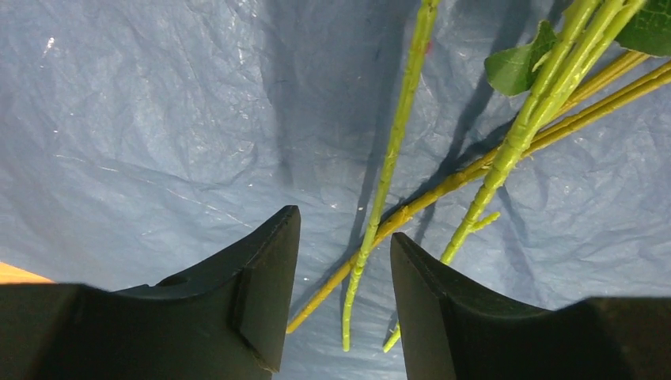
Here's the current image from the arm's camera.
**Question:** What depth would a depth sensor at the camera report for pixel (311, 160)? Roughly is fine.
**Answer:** ~0.15 metres

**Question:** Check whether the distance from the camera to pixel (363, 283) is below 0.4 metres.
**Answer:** Yes

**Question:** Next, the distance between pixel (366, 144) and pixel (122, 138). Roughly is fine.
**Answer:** ~0.10 metres

